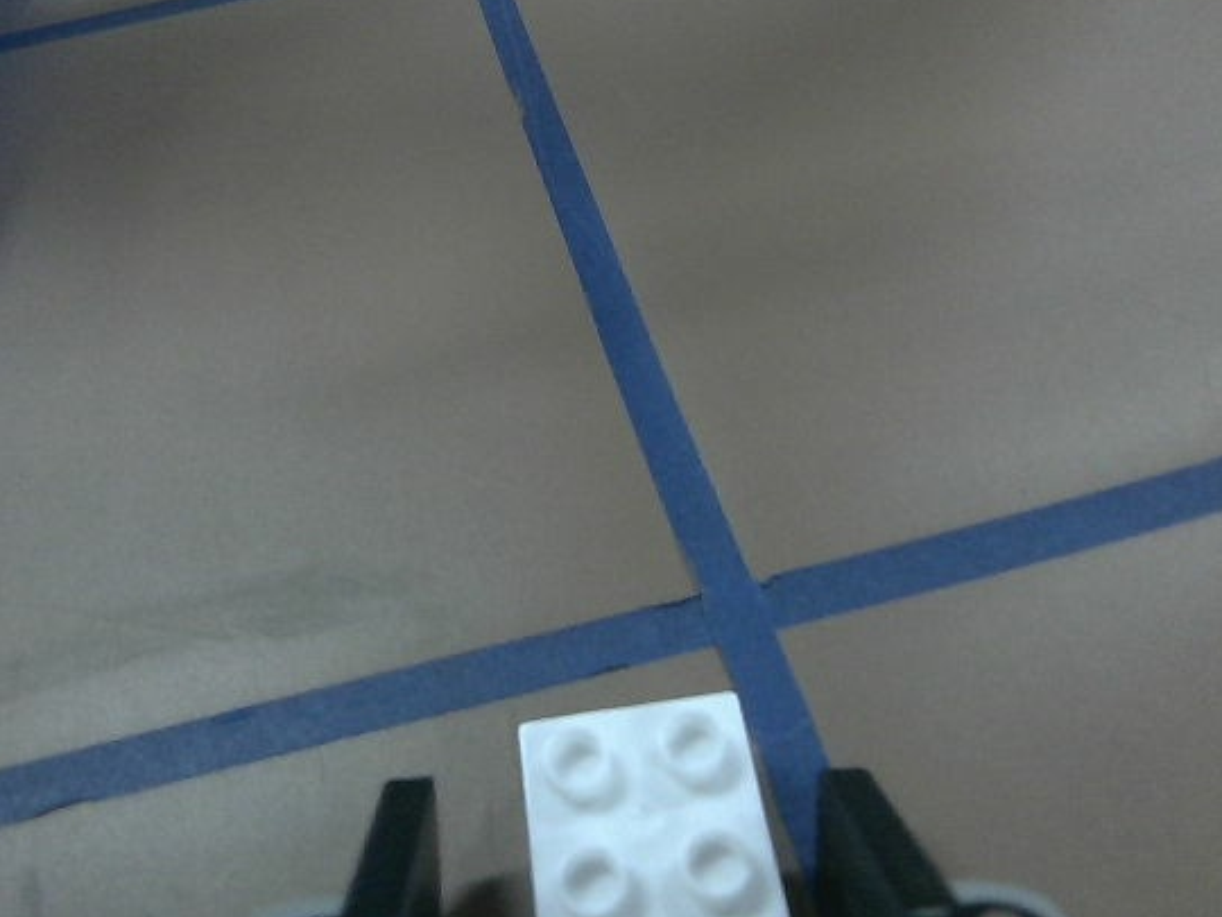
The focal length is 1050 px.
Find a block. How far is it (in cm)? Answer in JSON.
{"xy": [655, 861], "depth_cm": 13.6}
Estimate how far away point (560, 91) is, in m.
0.277
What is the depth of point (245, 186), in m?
0.265
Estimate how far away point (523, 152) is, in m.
0.262
